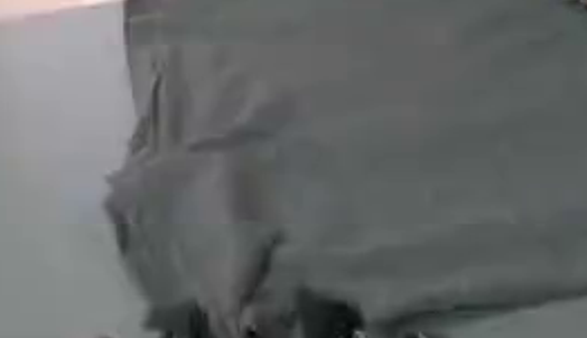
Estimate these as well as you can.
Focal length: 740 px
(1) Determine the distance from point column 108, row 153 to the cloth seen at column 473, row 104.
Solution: 16.2 centimetres
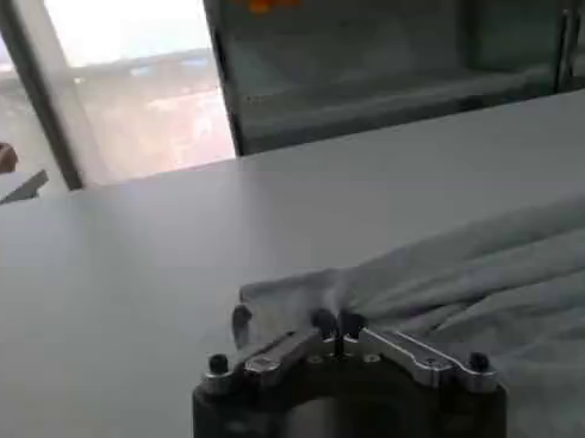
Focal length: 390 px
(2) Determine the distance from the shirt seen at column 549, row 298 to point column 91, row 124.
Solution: 175.0 centimetres
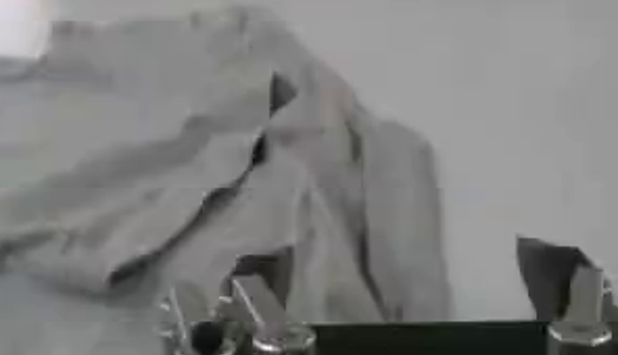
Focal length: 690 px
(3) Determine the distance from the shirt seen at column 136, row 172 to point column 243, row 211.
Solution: 7.1 centimetres
